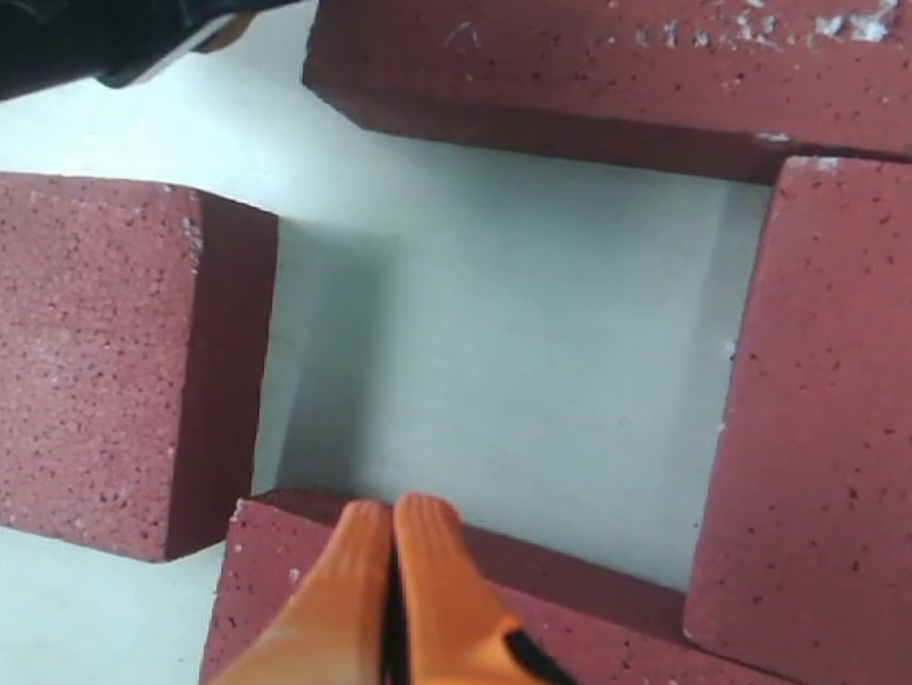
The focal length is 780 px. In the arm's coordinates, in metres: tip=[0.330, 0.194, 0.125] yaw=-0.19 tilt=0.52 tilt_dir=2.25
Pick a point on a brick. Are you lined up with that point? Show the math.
Brick: pixel (81, 319)
Going straight down, the gripper lands at: (565, 439)
Offset right in the image ≈ -0.147 m
Offset up in the image ≈ 0.036 m
Image right, in the arm's axes = (cos(yaw), sin(yaw)) = (cos(-0.19), sin(-0.19)) = (0.982, -0.189)
Image up, in the arm's axes = (-sin(yaw), cos(yaw)) = (0.189, 0.982)
Move = offset right × image right + offset up × image up = -0.147 × (0.982, -0.189) + 0.036 × (0.189, 0.982) = (-0.138, 0.063) m
Goal = tip + move = (0.330, 0.194) + (-0.138, 0.063) = (0.192, 0.257) m
Distance to move = √((-0.138)² + 0.063²) = 0.152 m
Lined up (within 0.02 m)? 0.152 ≥ 0.02, so no
